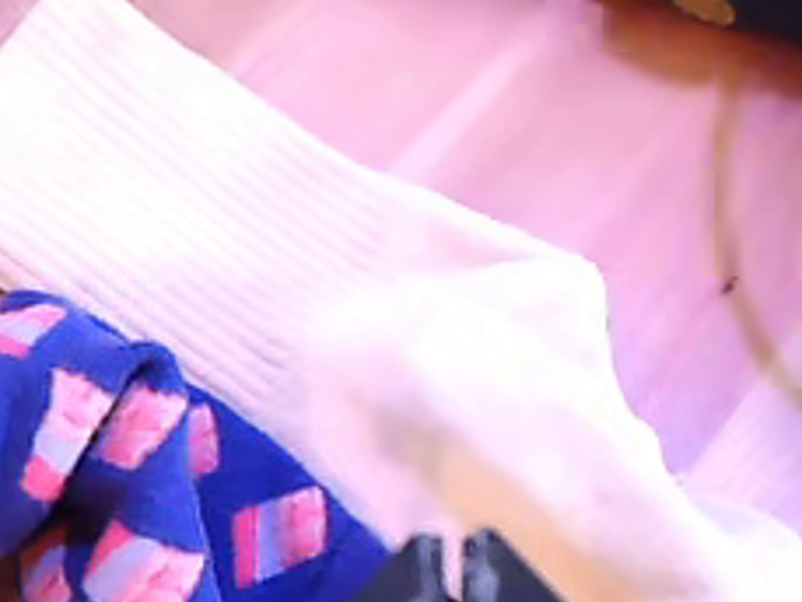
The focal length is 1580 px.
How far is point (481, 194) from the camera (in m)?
0.360
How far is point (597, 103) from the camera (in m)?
0.374
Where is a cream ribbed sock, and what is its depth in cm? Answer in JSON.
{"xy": [390, 327], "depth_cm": 33.1}
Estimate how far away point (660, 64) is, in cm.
38.2
